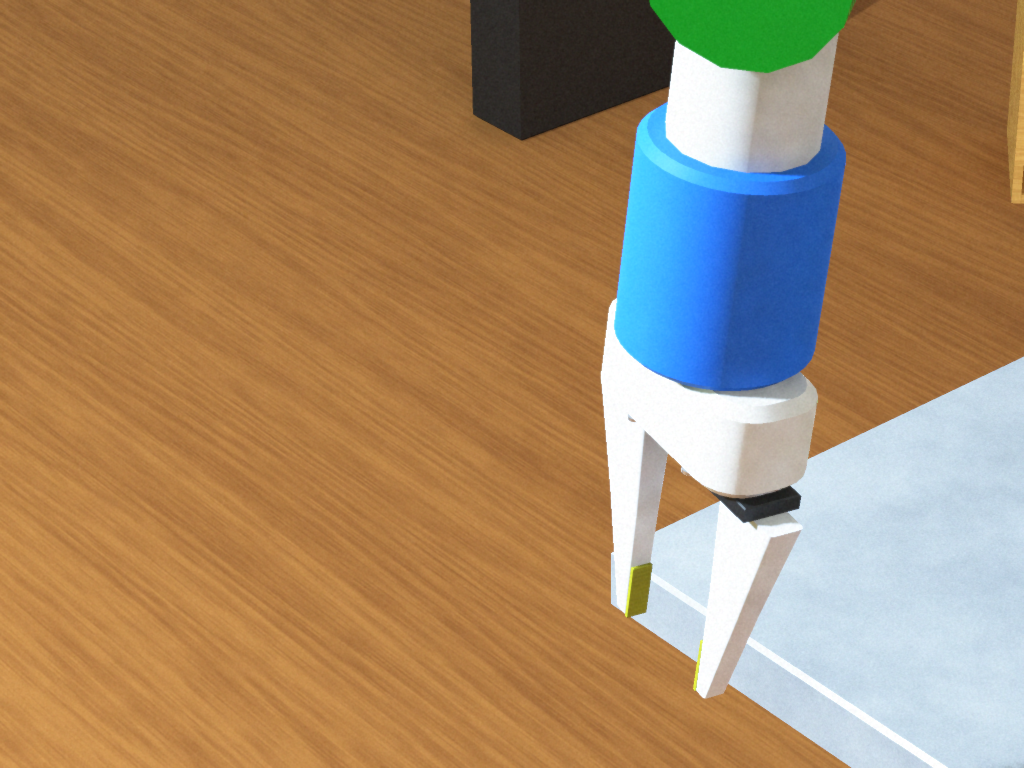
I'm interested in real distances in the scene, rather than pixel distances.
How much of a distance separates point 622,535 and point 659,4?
23.2 centimetres

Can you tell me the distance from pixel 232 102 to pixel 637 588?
215.2 cm

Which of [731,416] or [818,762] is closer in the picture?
[731,416]

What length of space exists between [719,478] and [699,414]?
22 mm

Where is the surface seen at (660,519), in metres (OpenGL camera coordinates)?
(0.123, -0.113, -2.407)

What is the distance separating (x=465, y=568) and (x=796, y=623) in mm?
1180

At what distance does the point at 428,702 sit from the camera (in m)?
2.196

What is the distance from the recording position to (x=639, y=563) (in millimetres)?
1020

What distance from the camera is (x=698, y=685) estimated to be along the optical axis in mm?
993

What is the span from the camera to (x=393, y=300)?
273.4 cm

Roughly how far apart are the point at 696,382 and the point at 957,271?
1888 mm

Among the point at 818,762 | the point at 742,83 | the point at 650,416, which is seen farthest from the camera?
the point at 818,762

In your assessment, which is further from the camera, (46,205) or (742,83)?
(46,205)

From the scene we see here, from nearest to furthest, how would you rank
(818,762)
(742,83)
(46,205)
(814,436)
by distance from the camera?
(742,83)
(818,762)
(814,436)
(46,205)

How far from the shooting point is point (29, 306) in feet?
8.971

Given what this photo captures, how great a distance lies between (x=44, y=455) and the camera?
2.507 metres

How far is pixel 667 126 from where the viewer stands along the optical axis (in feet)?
2.960

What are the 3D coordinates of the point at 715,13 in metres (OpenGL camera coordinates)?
(0.060, 0.109, -0.851)

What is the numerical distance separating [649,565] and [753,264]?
16.4 cm

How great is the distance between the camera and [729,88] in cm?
87.4

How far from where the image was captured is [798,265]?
2.959 feet

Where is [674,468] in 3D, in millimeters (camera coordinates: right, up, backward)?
(139, -72, -2474)
